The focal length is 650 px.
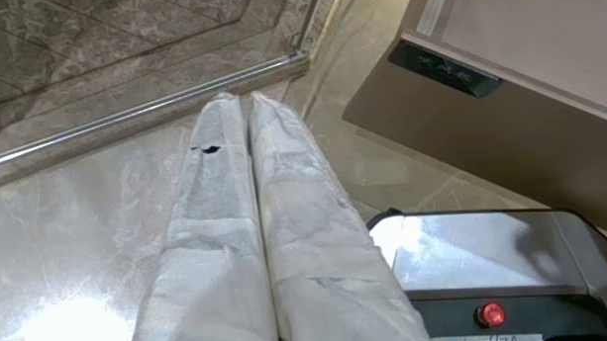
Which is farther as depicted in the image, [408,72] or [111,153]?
[111,153]

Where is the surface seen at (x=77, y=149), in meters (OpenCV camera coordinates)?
(-0.300, -0.027, 0.810)

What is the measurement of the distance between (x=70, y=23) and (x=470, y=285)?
60.7cm

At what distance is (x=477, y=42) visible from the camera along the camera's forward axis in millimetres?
739

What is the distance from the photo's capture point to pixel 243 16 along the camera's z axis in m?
0.929

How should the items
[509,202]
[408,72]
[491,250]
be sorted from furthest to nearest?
[509,202], [491,250], [408,72]

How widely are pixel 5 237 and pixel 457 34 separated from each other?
58.9 cm

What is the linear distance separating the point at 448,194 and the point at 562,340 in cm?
25.6

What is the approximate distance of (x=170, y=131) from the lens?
863 mm

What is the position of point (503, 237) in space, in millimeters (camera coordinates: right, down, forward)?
(195, 68, 706)

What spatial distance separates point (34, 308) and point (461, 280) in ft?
1.619

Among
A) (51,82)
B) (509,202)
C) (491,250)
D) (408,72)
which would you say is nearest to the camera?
(408,72)

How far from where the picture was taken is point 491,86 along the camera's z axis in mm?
589

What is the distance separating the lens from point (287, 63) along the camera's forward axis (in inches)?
35.64

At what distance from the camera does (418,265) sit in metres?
0.675

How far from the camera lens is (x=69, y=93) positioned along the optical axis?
2.723 ft

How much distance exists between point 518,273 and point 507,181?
4.66 inches

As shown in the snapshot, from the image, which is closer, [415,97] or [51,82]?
[415,97]

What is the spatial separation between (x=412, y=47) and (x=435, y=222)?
0.653ft

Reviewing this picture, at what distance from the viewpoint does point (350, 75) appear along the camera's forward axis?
0.957m

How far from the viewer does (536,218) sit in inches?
28.38

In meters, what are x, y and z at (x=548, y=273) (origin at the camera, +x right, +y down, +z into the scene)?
(0.238, 0.103, 0.708)

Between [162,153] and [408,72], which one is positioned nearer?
[408,72]
